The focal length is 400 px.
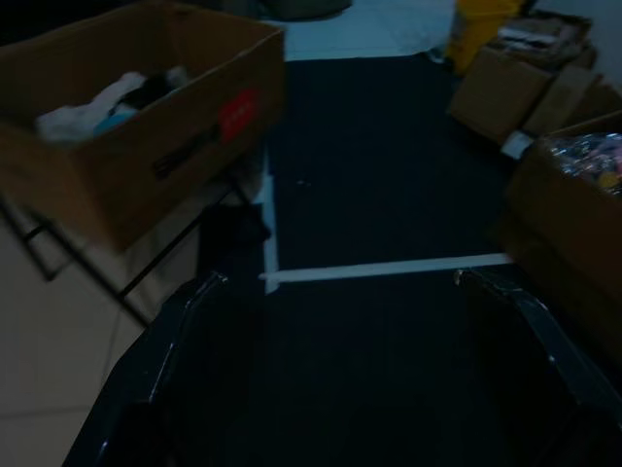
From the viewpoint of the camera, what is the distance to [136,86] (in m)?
0.670

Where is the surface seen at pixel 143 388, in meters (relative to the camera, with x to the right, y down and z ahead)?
(-0.028, 0.025, 0.065)

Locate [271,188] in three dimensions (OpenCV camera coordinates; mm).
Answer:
(-139, -140, 1249)

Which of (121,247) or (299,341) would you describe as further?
(299,341)

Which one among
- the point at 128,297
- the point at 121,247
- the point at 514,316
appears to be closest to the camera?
the point at 514,316

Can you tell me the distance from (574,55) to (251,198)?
3.518 feet

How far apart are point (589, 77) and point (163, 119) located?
1146 millimetres

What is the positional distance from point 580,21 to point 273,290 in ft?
4.088

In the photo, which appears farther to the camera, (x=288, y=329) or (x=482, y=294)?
(x=288, y=329)

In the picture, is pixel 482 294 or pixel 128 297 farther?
pixel 128 297

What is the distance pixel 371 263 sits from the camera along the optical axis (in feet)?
3.433

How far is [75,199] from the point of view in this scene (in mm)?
495

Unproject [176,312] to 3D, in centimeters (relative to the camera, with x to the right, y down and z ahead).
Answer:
(-2.8, 1.6, 8.1)

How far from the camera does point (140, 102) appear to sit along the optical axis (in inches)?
24.58

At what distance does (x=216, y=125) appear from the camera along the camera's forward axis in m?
0.628

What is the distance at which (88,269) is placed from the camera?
2.440 ft

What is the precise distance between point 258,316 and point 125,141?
552mm

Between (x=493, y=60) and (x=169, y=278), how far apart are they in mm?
1181

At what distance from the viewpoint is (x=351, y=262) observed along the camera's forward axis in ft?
3.441

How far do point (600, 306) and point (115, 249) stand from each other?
37.28 inches

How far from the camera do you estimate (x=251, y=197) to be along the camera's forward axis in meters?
1.217

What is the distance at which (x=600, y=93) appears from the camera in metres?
1.099

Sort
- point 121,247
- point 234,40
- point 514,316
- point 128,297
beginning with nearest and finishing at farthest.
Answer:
point 514,316 < point 121,247 < point 234,40 < point 128,297
